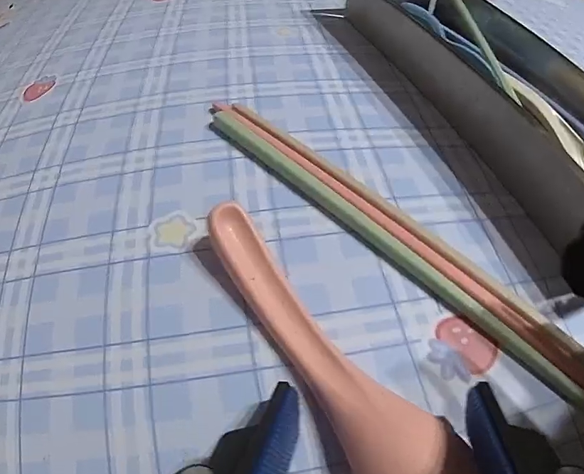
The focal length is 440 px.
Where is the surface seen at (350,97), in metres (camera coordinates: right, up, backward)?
(0.030, 0.079, -0.237)

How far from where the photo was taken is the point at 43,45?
296 mm

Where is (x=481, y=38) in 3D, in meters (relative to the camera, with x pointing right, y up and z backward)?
(0.112, 0.130, -0.239)

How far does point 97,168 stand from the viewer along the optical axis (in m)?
0.195

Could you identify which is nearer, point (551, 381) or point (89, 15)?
point (551, 381)

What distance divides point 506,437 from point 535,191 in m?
0.130

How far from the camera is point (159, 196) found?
18.3 cm

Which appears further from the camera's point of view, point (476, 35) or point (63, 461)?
point (476, 35)

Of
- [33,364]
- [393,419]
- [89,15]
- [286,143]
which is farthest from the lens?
[89,15]

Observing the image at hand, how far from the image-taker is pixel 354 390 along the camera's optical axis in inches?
4.75

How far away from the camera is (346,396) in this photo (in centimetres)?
12.0

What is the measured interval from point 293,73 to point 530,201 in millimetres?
153

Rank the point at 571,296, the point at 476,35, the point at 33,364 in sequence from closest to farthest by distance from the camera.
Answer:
the point at 33,364 → the point at 571,296 → the point at 476,35

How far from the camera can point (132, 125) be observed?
0.216 m

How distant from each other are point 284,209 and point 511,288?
0.318ft

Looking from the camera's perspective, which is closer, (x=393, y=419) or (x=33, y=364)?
(x=393, y=419)

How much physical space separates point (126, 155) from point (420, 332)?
0.156 m

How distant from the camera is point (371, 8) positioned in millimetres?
271

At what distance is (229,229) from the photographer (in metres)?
0.155

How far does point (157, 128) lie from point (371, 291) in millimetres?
137

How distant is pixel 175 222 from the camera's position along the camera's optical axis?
0.174 meters

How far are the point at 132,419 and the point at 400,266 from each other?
109 mm

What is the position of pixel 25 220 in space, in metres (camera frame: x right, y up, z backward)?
(-0.124, 0.011, -0.175)
